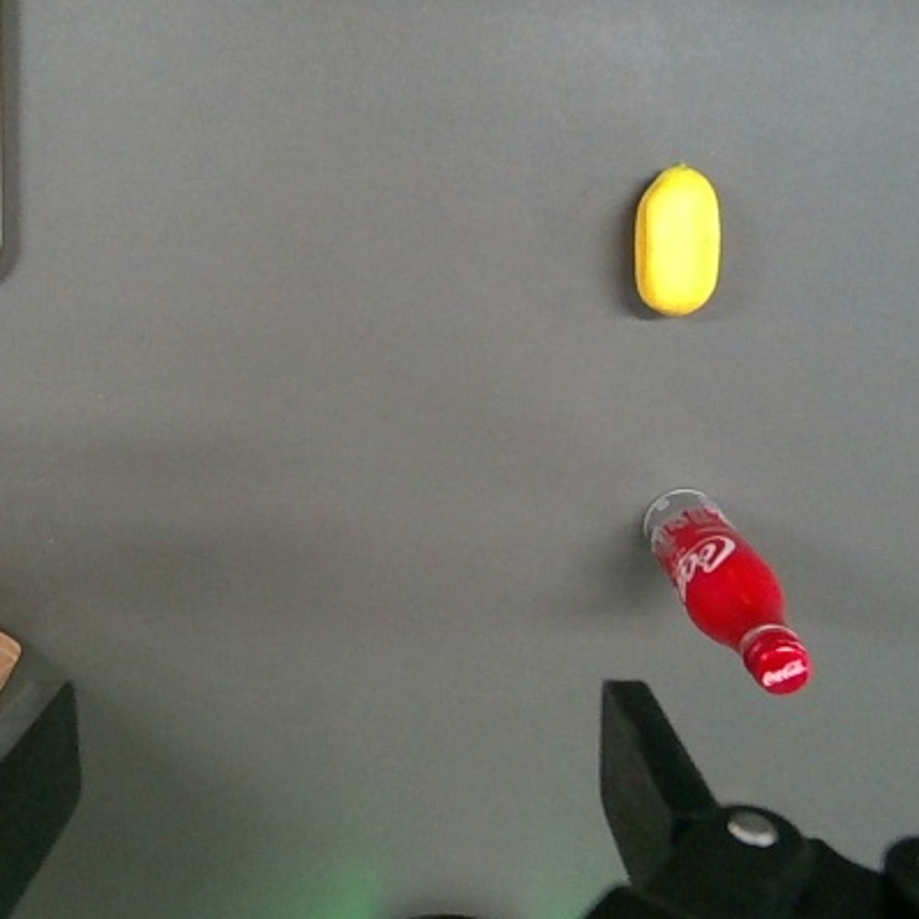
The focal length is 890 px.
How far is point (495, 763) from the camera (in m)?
0.642
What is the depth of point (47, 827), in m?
0.127
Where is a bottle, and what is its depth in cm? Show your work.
Location: (730, 589)
Opposite edges: (691, 618), (768, 567)
Size in the image = √((768 - 691)² + (618 - 567)²) = 92 px
True size ≈ 5.0 cm
Depth = focal length × true size / size in the image = 890 × 5.0 / 92 = 48.4 cm
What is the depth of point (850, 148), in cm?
54.1
